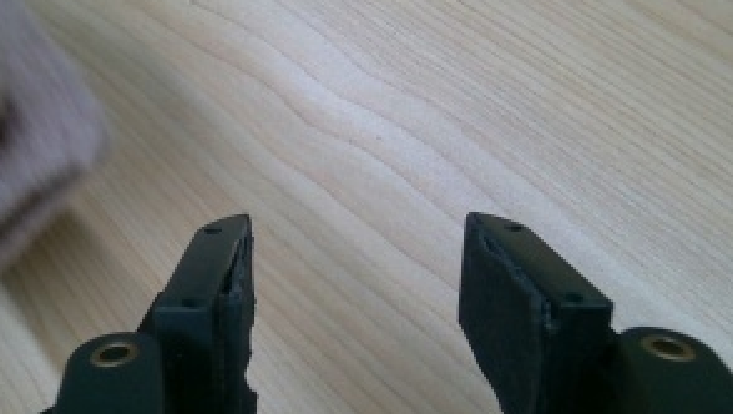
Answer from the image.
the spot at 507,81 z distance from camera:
19 centimeters
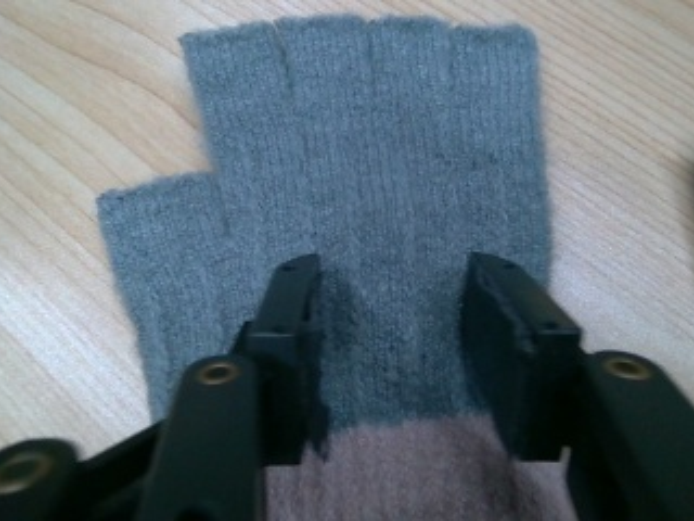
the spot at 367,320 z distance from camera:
10 centimeters
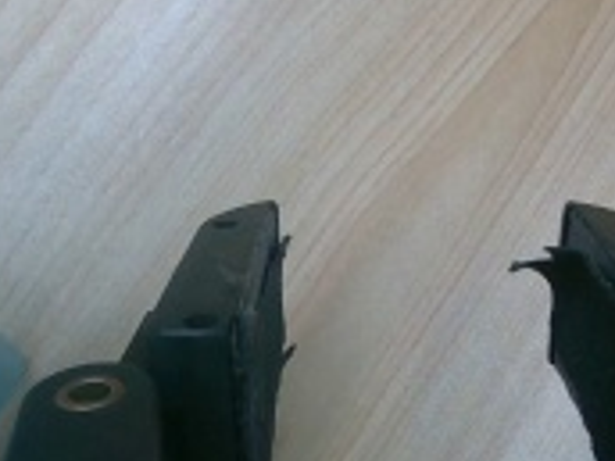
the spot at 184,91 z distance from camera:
18 centimeters
